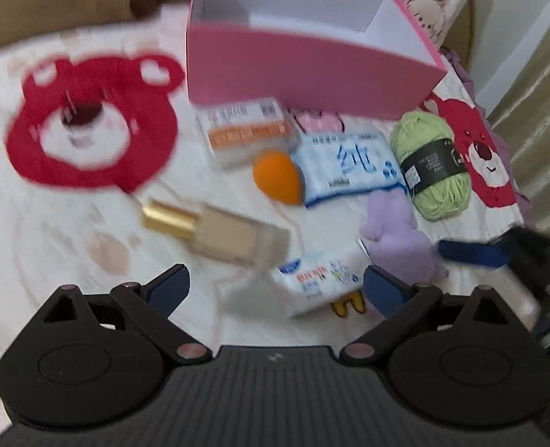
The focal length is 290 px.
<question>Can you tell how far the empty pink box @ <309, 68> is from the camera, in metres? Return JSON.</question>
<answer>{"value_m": 0.24}</answer>
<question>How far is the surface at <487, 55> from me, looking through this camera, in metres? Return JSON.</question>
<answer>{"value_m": 0.60}</answer>
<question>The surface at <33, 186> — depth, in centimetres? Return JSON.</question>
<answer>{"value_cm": 20}</answer>
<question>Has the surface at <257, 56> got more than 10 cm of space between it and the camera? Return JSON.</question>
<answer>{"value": true}</answer>
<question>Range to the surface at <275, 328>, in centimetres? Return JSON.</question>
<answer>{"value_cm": 22}</answer>
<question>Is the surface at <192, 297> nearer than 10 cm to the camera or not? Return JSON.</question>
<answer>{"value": false}</answer>
